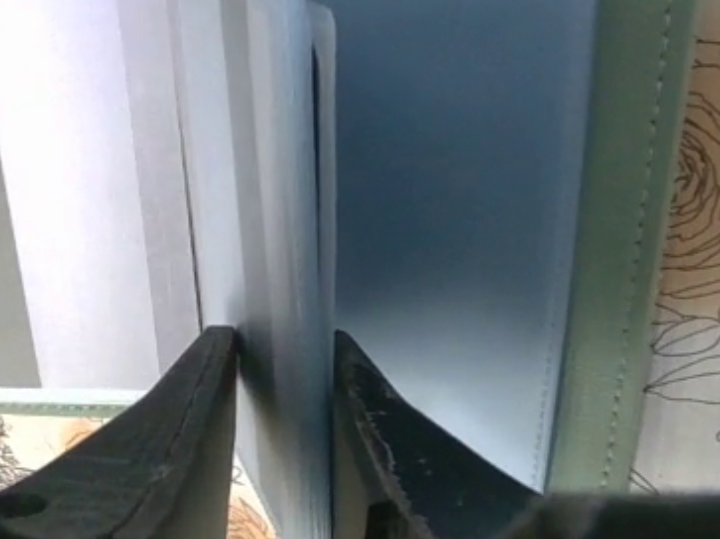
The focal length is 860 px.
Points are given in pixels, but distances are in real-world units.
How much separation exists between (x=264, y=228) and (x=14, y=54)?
66 millimetres

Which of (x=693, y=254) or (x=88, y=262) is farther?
(x=88, y=262)

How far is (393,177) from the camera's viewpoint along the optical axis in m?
0.13

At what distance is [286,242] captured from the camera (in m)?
0.11

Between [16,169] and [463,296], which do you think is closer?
[463,296]

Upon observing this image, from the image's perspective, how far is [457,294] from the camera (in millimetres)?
137

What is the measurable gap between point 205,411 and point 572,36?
0.07 m

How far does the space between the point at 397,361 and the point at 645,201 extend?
0.05 metres

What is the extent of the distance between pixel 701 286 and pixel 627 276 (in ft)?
0.03

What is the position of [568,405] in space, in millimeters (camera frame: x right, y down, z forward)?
(34, 22, 146)

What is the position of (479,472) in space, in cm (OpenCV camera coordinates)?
(1.1, 2.0, 8.7)

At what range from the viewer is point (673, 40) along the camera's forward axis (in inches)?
4.61

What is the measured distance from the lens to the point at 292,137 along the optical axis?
104 millimetres

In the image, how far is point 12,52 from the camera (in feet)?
0.48

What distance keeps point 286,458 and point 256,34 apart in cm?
6.3

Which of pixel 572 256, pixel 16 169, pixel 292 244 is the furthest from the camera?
pixel 16 169

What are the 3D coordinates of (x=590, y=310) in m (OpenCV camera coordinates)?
(0.035, 0.006, 0.138)

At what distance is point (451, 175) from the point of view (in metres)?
0.13

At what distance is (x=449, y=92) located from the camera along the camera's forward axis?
12.4cm

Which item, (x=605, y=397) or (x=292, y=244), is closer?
(x=292, y=244)

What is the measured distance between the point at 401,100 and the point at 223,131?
0.090 feet

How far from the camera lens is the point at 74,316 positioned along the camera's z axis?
0.17m

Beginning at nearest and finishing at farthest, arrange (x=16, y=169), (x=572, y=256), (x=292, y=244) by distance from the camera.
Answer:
(x=292, y=244), (x=572, y=256), (x=16, y=169)
